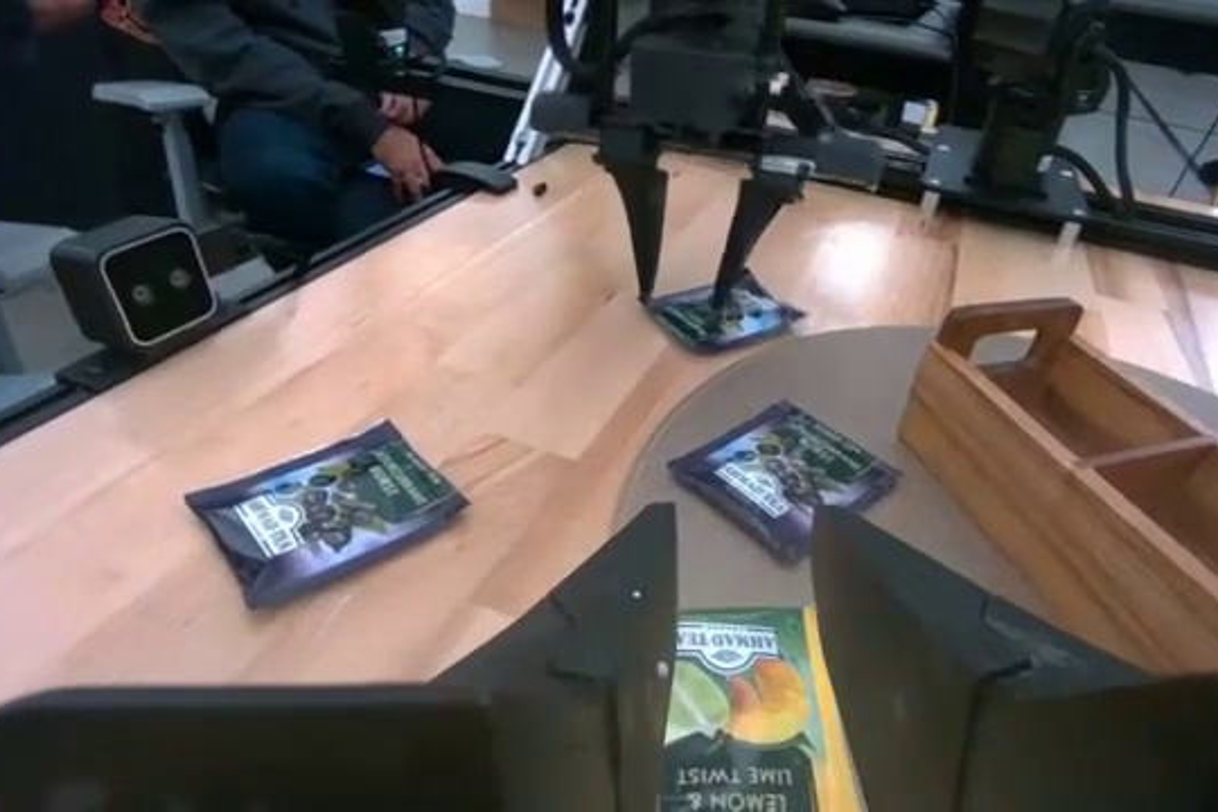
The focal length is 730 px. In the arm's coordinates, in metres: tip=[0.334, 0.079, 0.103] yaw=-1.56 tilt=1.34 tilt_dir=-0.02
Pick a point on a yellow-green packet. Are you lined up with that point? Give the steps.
Yellow-green packet: pixel (736, 691)
Going straight down, the gripper lands: below the picture
Gap right in the picture ≈ 0.018 m
Gap up in the picture ≈ 0.049 m
Picture right, in the arm's axes = (cos(yaw), sin(yaw)) = (cos(-1.56), sin(-1.56)) = (0.011, -1.000)
Picture up, in the arm's axes = (-sin(yaw), cos(yaw)) = (1.000, 0.011)
Move = gap right · picture right + gap up · picture up = 0.018 · (0.011, -1.000) + 0.049 · (1.000, 0.011) = (0.049, -0.017) m
Target = tip + move = (0.334, 0.079) + (0.049, -0.017) = (0.383, 0.062) m
Distance to move = √(0.049² + (-0.017)²) = 0.052 m
Lined up (within 0.02 m)? 0.052 ≥ 0.02, so no
